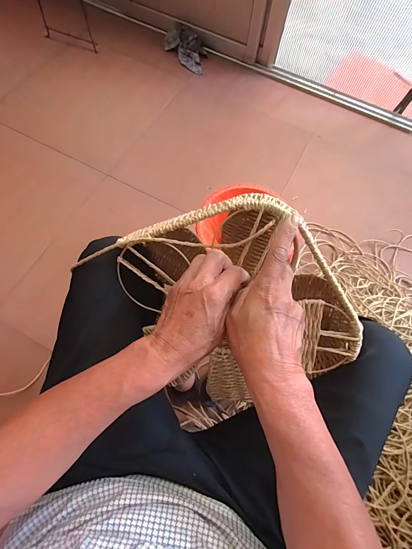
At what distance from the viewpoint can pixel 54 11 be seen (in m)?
1.241

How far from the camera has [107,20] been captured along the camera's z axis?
4.551ft

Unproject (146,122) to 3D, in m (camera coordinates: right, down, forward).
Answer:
(-0.234, -0.600, 1.147)

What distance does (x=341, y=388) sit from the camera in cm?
39.0

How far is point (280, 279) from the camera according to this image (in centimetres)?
33.9

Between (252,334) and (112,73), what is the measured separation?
140.9 cm

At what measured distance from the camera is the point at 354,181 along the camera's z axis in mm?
1064

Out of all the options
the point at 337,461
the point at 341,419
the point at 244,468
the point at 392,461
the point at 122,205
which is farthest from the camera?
the point at 122,205

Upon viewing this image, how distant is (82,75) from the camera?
1.266 m

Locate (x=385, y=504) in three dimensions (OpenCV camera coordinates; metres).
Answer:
(0.387, 0.495, 0.625)

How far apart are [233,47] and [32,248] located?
1.182m

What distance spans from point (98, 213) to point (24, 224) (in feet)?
0.792

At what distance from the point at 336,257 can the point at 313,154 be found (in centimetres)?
43.7

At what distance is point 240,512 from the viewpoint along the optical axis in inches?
14.28

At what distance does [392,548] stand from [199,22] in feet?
6.075

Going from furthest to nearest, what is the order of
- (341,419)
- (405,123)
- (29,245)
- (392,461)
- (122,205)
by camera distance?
(405,123)
(122,205)
(29,245)
(392,461)
(341,419)

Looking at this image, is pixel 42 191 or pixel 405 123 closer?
pixel 42 191

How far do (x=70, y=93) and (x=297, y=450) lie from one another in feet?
4.794

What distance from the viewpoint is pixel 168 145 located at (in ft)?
3.704

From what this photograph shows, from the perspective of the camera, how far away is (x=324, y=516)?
0.260 m

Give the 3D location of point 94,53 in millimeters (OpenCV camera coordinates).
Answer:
(-506, -1003, 1318)

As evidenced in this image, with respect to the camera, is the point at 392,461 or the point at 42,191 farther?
the point at 42,191
